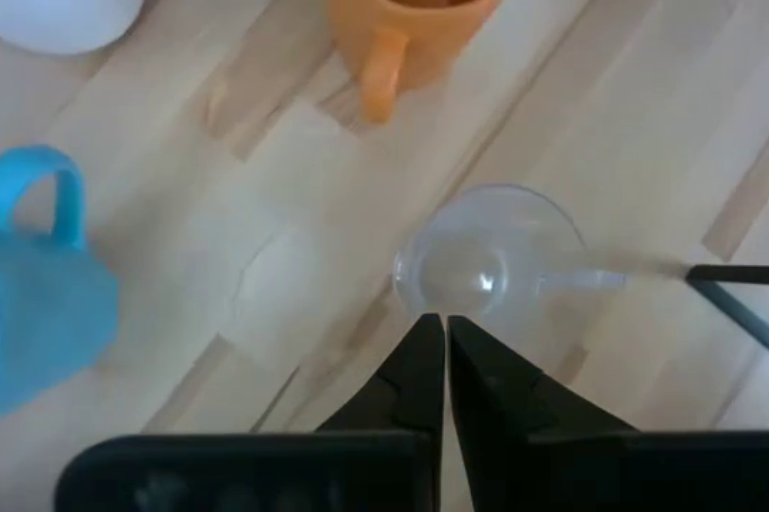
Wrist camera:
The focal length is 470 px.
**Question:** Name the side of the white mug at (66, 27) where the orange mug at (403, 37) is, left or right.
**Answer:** right

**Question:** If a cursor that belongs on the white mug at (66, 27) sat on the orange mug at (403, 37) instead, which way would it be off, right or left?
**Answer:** right

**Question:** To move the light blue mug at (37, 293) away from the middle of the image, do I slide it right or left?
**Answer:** left

